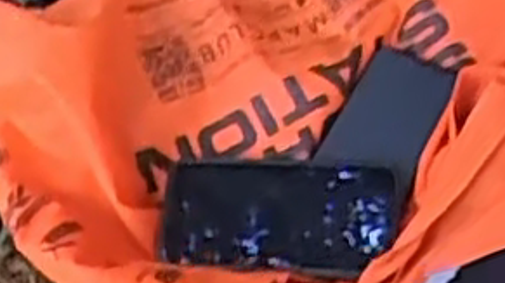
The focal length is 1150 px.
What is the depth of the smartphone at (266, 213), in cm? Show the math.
Edges: (161, 216), (398, 223)
Physical size across the line of sight ≈ 14.7 cm
Size in pixels = √((398 - 161)² + (223 - 216)²) = 237 px
Depth = focal length × physical size / size in pixels = 1150 × 14.7 / 237 = 71.3 cm
